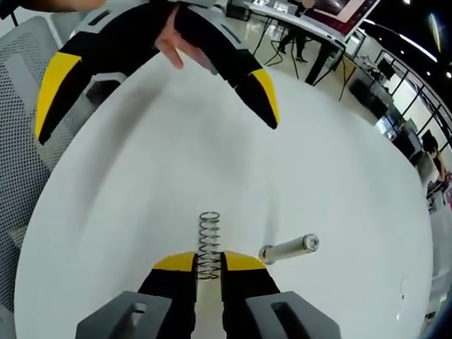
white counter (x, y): (179, 163)
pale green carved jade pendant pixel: Pale green carved jade pendant not found
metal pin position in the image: (288, 248)
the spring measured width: 1.6 centimeters
